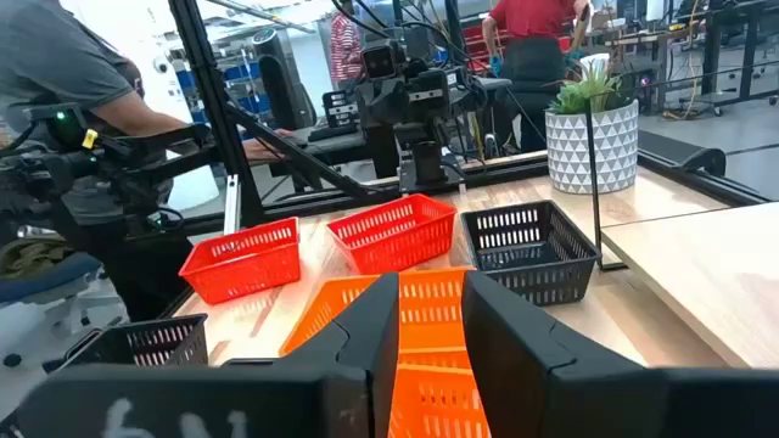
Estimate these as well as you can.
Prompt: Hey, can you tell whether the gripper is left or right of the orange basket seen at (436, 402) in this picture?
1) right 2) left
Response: 2) left

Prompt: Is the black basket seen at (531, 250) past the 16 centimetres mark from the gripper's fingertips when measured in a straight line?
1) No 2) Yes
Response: 2) Yes

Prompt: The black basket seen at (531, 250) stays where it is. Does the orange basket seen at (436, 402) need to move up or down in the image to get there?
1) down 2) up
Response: 2) up

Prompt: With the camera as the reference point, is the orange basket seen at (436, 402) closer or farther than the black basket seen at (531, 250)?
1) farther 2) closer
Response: 2) closer

